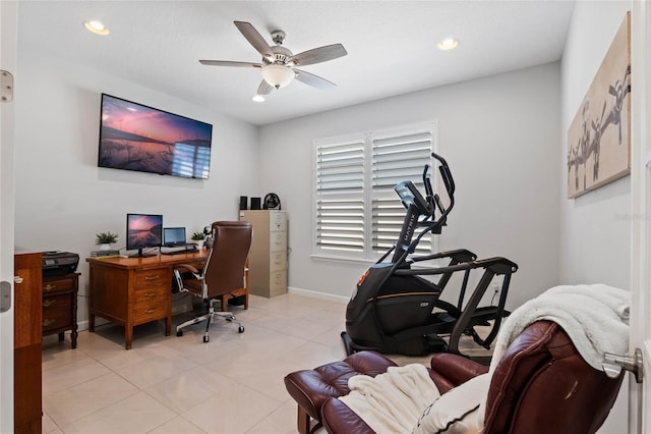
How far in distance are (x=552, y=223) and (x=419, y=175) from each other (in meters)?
1.45

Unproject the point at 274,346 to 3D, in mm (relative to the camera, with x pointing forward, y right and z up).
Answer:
(2842, -492, -1241)

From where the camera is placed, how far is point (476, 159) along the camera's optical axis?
340cm

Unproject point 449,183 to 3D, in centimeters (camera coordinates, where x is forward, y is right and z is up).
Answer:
(291, 121, 32)

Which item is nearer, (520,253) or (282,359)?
(282,359)

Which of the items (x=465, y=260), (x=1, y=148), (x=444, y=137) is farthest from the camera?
(x=444, y=137)

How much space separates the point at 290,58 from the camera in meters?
2.39

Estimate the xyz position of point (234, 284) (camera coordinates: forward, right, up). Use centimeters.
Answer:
(332, -102, -76)

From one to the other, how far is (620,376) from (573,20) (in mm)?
2774

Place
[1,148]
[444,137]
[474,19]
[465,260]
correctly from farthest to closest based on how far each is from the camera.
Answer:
[444,137] → [465,260] → [474,19] → [1,148]

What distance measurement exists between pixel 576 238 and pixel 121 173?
4417 millimetres

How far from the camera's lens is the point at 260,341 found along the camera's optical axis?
9.68 feet

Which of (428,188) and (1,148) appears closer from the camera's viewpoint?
(1,148)

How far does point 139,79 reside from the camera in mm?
3445

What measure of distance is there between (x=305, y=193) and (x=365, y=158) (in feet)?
3.68

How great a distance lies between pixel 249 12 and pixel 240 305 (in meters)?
3.41

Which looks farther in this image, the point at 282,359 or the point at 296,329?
the point at 296,329

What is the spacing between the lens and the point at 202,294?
3068 millimetres

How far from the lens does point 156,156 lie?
144 inches

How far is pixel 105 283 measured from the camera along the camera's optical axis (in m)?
2.99

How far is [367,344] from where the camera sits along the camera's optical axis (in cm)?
262

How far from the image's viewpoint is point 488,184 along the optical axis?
3.33m

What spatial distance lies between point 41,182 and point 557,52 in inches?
202
